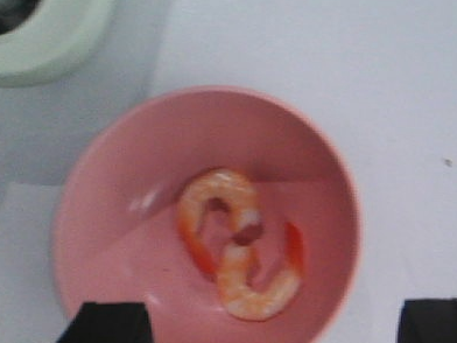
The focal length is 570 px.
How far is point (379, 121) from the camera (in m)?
0.323
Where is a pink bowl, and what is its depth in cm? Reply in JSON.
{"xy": [119, 251], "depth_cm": 28.8}
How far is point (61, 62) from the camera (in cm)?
27.0
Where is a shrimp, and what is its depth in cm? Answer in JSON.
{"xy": [248, 303], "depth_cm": 28.9}
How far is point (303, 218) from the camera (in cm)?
29.4
